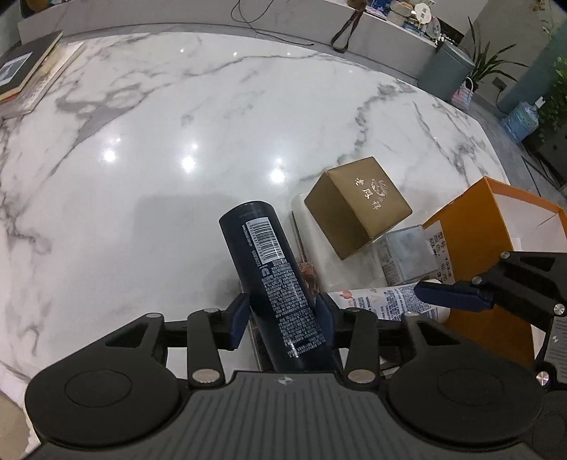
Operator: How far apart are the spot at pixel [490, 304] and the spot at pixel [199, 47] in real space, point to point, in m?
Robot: 0.511 m.
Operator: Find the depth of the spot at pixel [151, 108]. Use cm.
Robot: 27.0 cm.
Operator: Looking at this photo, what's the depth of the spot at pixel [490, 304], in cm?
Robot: 11.8 cm.
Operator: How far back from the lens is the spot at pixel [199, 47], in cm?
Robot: 35.4 cm.
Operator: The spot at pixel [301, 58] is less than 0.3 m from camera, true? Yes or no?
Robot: No.
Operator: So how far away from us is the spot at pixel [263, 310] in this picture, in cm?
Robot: 15.7 cm.
